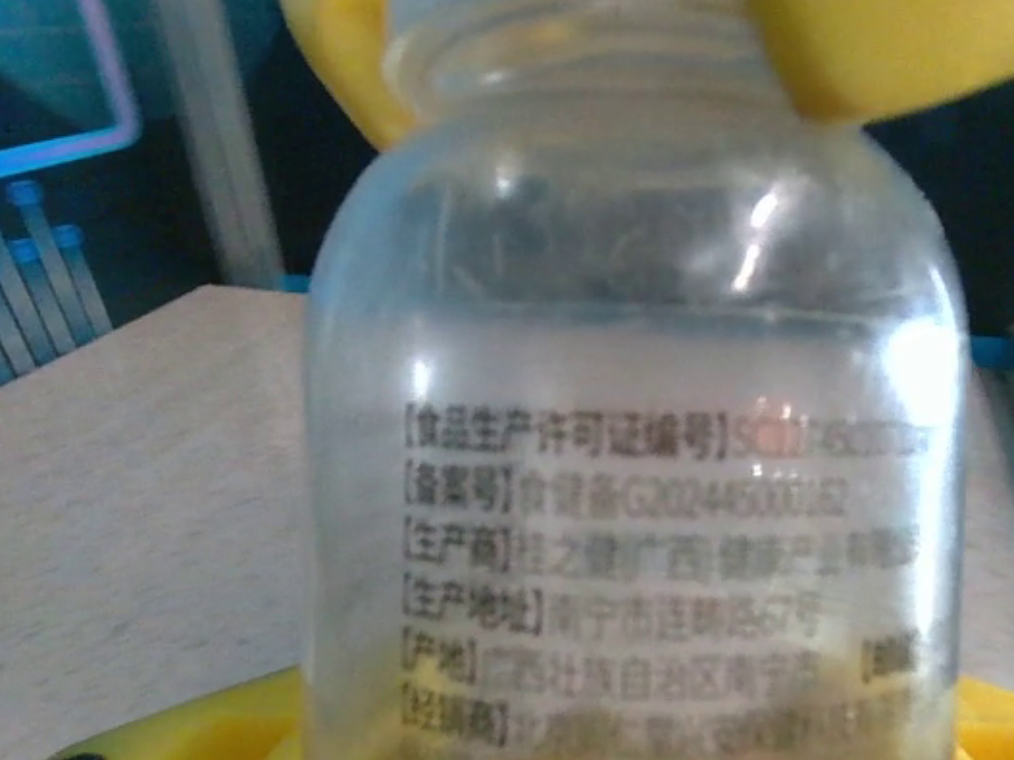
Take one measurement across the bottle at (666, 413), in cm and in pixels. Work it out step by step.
True span ≈ 5.2 cm
Endpoints: (306, 413), (961, 413)
Apparent span = 961 - 306 = 655 px
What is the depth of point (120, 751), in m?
0.065
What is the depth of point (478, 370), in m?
0.051
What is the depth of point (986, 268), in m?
0.600
